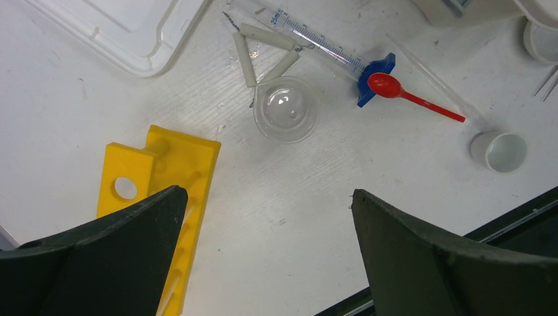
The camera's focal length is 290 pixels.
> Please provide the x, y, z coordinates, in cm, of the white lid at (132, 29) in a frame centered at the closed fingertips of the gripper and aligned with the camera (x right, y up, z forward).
(-14.2, 15.0, 13.6)
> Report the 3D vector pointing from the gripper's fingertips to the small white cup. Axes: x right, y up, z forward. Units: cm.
(24.4, 3.1, 15.4)
